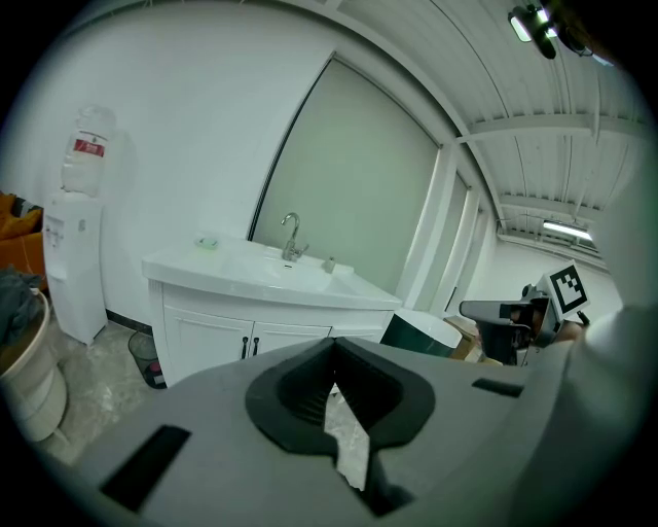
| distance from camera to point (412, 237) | 155.5 cm |
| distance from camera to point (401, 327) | 87.7 cm |
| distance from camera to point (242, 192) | 70.3 cm |
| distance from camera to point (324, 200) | 105.8 cm |
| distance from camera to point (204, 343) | 38.5 cm |
